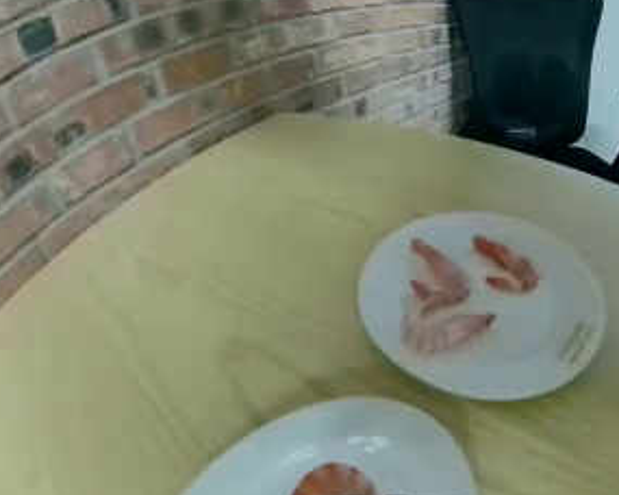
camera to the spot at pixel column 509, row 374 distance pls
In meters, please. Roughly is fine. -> Maybe 0.14 meters.
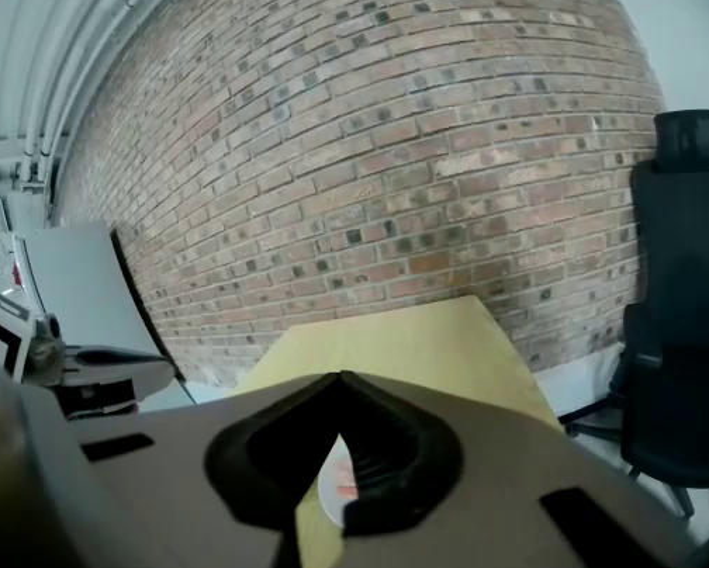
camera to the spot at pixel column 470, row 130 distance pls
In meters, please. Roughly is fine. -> Maybe 0.43 meters.
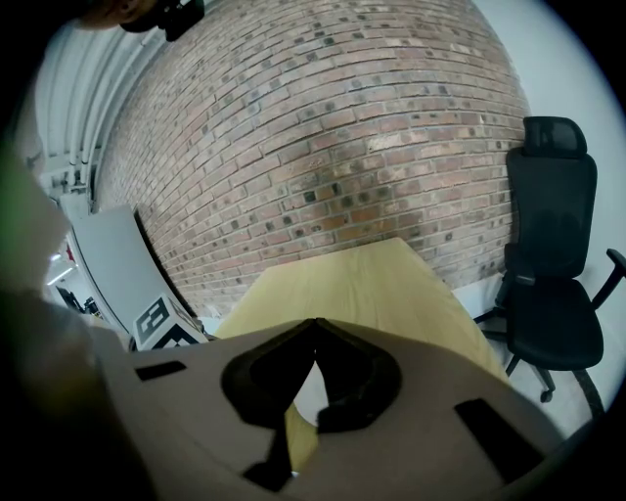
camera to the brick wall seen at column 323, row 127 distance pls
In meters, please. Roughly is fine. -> Maybe 0.43 meters.
